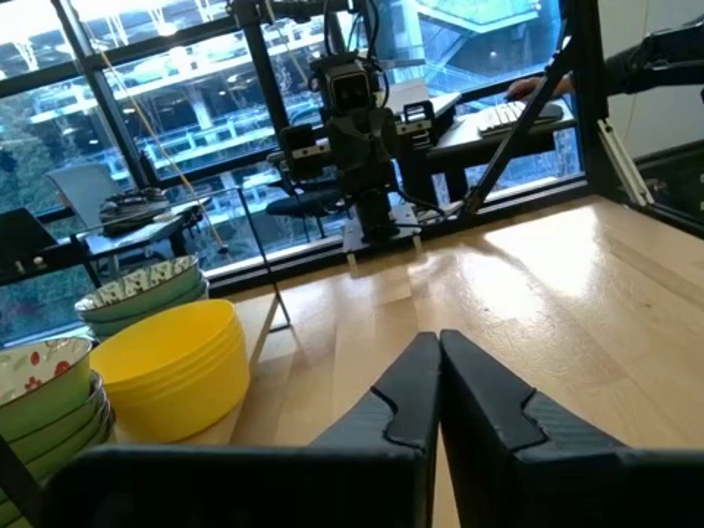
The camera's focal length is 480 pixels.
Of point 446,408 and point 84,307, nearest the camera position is point 446,408.
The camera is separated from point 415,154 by 118.8 cm.
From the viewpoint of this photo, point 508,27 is 301.8 cm away.
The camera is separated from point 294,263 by 79.8 cm.
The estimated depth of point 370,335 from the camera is 52.0 cm.
